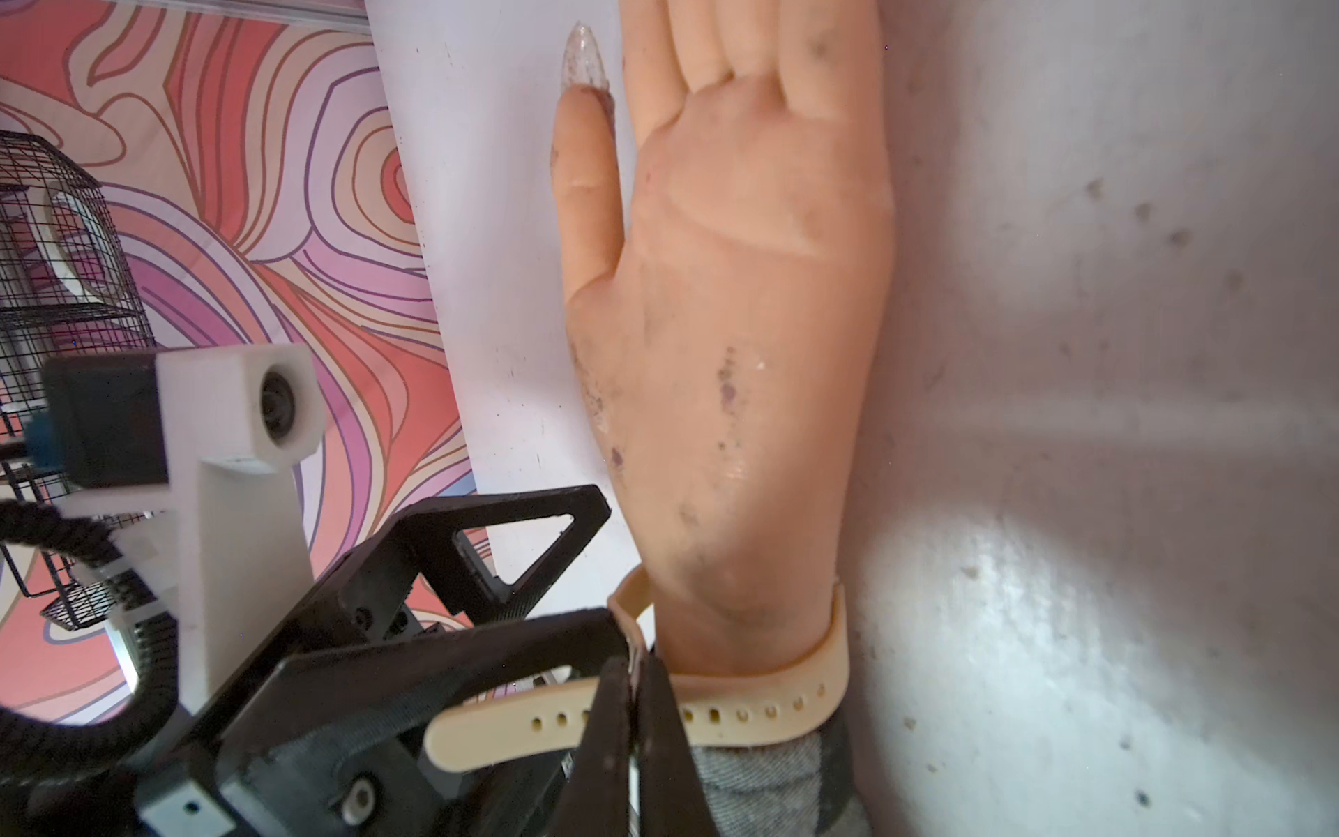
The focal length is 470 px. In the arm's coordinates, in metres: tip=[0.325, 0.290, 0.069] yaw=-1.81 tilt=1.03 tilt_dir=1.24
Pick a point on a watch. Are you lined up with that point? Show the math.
Watch: pixel (768, 705)
Spot straight below the gripper: (707, 654)
Offset right in the picture ≈ 0.013 m
Offset up in the picture ≈ -0.005 m
Picture right, in the arm's axes = (cos(yaw), sin(yaw)) = (cos(-1.81), sin(-1.81)) = (-0.237, -0.972)
Picture up, in the arm's axes = (-sin(yaw), cos(yaw)) = (0.972, -0.237)
Move = offset right × picture right + offset up × picture up = 0.013 × (-0.237, -0.972) + (-0.005) × (0.972, -0.237) = (-0.008, -0.011) m
New position = tip + move = (0.325, 0.290) + (-0.008, -0.011) = (0.317, 0.279) m
Distance to move = √((-0.008)² + (-0.011)²) = 0.014 m
Lined up (within 0.02 m)? 0.014 < 0.02, so yes
